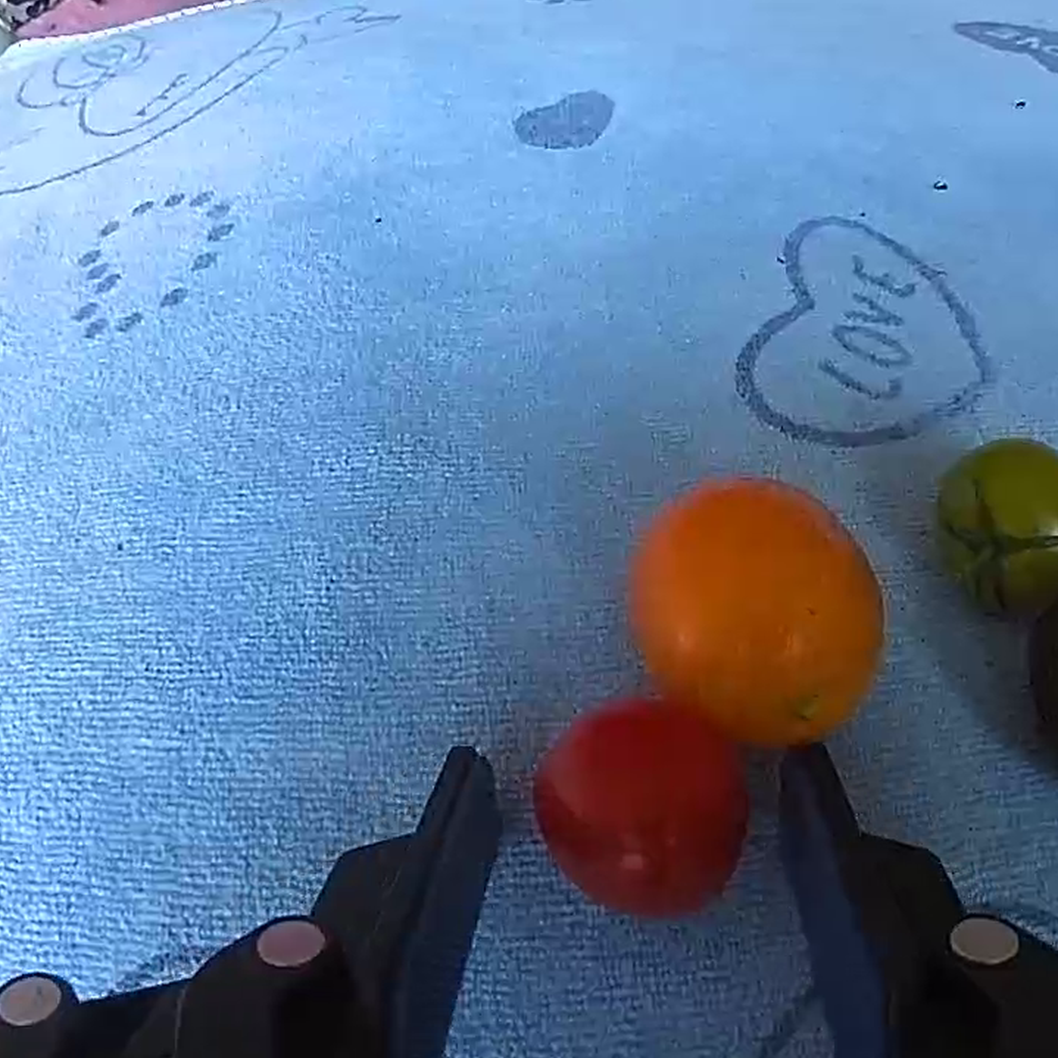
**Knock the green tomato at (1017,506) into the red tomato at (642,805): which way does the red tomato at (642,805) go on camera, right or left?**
left

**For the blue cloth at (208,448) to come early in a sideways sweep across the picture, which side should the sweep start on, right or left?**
left

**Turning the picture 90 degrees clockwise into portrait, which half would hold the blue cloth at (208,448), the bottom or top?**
top

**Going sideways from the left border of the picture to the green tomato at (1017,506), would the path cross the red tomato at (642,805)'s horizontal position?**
yes

